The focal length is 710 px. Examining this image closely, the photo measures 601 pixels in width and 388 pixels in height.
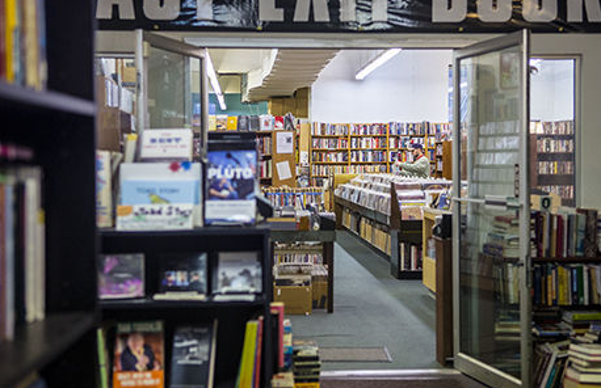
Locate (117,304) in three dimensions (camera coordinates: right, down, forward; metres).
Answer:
(-0.75, 0.46, 2.91)

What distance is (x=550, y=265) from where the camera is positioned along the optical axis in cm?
493

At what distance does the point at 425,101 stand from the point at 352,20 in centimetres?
1373

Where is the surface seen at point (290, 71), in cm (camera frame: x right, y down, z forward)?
(-19, -232, 1343)

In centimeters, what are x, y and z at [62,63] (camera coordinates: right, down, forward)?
(-53, -29, 156)

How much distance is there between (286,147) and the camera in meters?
9.85

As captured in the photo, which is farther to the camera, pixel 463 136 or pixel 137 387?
pixel 463 136

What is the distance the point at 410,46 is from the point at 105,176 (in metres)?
3.16

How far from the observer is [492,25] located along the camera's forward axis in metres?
5.28

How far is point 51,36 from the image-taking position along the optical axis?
1567mm

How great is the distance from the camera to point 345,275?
9386 mm

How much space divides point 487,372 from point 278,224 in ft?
7.80

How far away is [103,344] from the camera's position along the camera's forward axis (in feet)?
9.63

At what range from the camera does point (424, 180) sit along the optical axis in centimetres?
959

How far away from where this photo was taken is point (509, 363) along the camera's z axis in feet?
15.7

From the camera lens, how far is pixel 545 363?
470 cm

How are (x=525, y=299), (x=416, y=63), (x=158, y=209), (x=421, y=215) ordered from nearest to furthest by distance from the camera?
(x=158, y=209)
(x=525, y=299)
(x=421, y=215)
(x=416, y=63)

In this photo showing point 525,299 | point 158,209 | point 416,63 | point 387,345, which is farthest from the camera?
point 416,63

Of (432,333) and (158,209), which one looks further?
(432,333)

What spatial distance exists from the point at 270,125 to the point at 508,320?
20.5 feet

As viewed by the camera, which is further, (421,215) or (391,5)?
(421,215)

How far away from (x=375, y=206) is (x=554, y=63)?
3178mm

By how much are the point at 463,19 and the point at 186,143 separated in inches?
120
